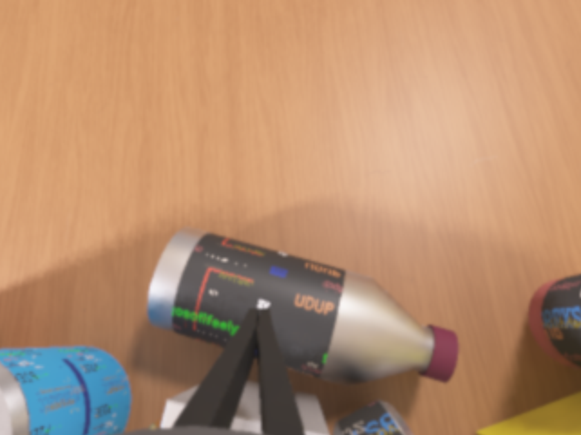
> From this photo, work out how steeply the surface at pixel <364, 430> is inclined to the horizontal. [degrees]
65 degrees
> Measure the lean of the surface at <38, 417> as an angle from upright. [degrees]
0 degrees
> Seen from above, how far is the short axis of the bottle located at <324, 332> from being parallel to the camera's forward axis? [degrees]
16 degrees
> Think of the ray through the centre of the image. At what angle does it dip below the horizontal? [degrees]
73 degrees
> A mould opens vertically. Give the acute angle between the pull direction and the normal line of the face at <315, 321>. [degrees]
7 degrees
